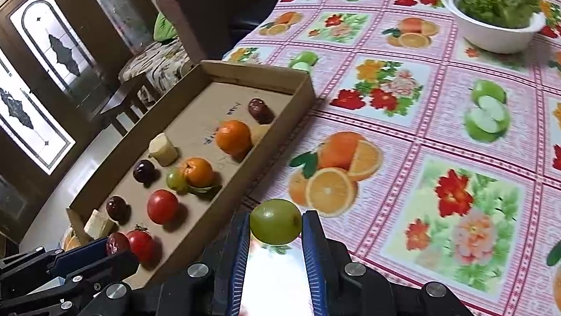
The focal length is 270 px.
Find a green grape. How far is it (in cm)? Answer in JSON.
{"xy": [276, 222], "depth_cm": 12.0}
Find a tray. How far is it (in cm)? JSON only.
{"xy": [302, 91], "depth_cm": 28.2}
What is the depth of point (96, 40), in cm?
243.7
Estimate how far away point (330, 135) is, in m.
0.269
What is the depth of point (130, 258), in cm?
15.7
